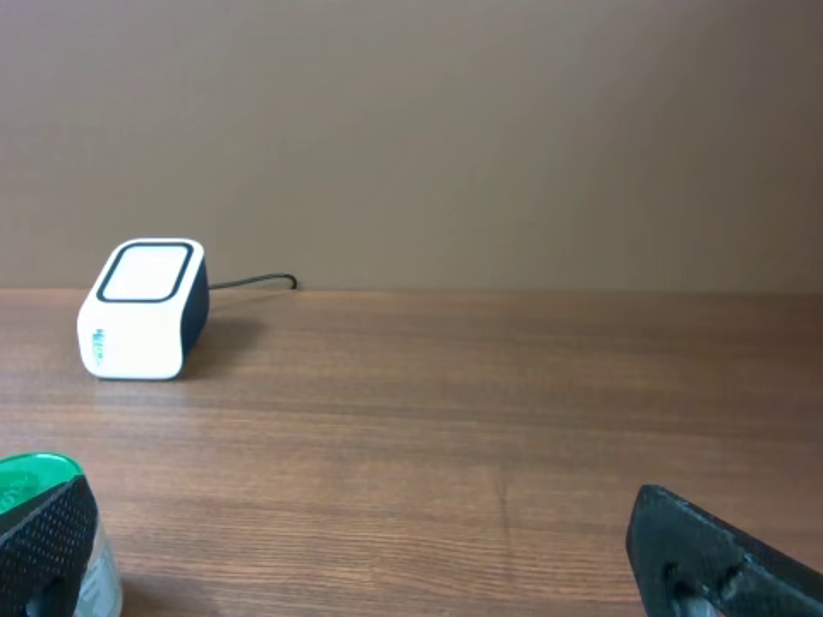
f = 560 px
Q: If the gripper must move toward the green-lidded jar, should it shift left or right in the camera image?
A: left
Q: If something struck the green-lidded jar on its right as seen in the photo, would the green-lidded jar move toward the middle or the edge of the frame?
A: the edge
